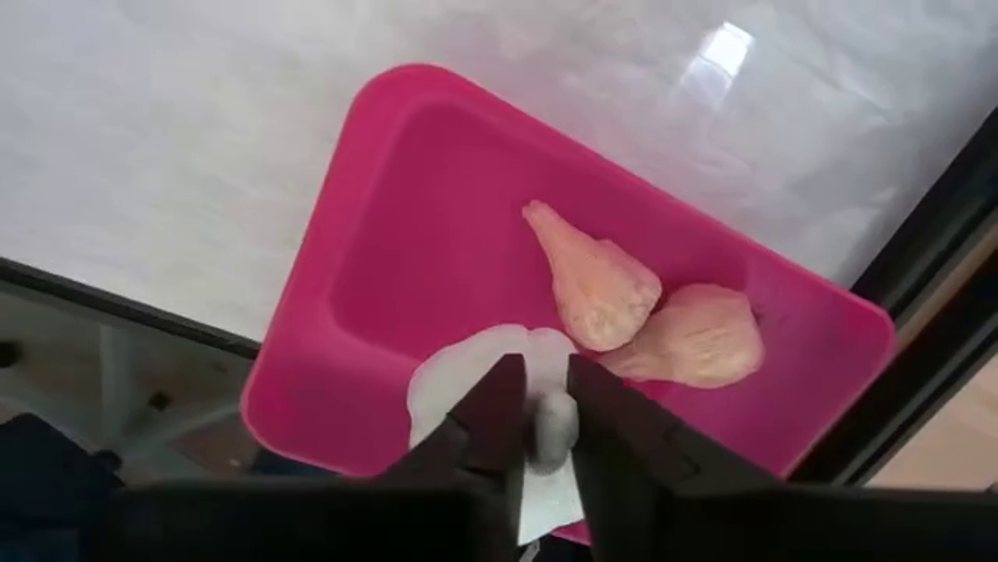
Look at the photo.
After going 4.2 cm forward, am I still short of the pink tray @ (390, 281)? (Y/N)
Y.
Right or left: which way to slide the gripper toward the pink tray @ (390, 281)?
Left.
